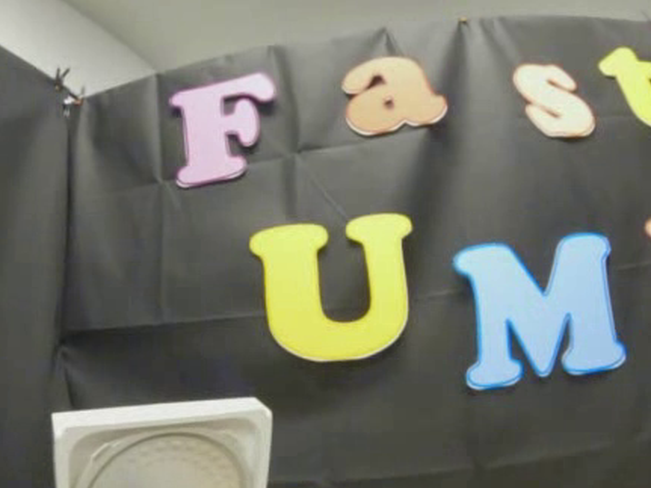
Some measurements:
Which would the camera see as farther away: the spot at (101, 351) or the spot at (233, 18)?
the spot at (233, 18)

Can you tell if the spot at (132, 460) is closer to the camera than the spot at (35, 417)? (yes/no)
yes

How far does the camera sit from the spot at (112, 346)? Answer in inches. A rough figure will do.
approx. 41 in

Farther one, the spot at (61, 100) or the spot at (372, 364)?
the spot at (61, 100)

What is the Euclidean distance between the spot at (35, 417) and the spot at (372, 364)? Answer in inches. A rough figure will do.
approx. 31 in

